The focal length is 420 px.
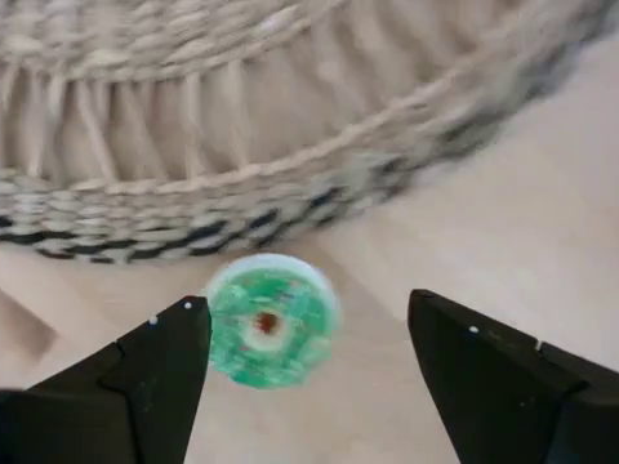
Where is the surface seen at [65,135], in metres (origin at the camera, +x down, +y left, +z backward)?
(-0.029, 0.074, -0.121)

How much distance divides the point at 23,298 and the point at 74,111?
6.7 centimetres

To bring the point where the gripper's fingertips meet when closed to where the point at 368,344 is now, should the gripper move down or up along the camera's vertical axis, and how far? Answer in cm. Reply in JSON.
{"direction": "down", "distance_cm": 2.2}

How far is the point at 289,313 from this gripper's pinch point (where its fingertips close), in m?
0.014

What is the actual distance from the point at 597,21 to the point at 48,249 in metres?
0.187

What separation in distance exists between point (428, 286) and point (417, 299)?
0.053m

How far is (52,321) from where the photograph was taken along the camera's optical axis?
138mm

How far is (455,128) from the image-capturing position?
5.41 inches

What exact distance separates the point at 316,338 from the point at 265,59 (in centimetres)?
8.5

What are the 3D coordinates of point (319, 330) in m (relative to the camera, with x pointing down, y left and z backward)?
(0.029, -0.003, -0.124)

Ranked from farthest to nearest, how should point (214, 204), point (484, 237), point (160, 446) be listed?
point (484, 237)
point (214, 204)
point (160, 446)

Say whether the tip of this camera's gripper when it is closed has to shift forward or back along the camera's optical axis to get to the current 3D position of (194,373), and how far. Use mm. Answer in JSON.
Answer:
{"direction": "back", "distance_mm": 24}

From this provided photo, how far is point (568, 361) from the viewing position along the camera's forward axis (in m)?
0.070

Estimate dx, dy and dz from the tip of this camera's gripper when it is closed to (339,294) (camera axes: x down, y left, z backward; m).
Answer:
(0.003, -0.010, -0.041)

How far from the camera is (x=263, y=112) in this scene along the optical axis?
128 mm

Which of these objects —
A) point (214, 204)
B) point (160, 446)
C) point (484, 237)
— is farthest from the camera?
point (484, 237)

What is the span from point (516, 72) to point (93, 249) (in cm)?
14.6

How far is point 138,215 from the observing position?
128mm

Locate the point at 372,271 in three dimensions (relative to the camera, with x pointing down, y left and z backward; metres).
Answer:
(0.014, -0.022, -0.149)

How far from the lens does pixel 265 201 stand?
0.438 ft

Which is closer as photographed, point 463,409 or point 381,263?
point 463,409

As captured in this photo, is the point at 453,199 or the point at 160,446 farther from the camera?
the point at 453,199

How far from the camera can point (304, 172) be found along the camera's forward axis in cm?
13.4

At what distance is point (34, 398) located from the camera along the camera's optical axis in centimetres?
3.6

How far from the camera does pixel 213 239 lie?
0.133 metres

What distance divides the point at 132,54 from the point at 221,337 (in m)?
0.087
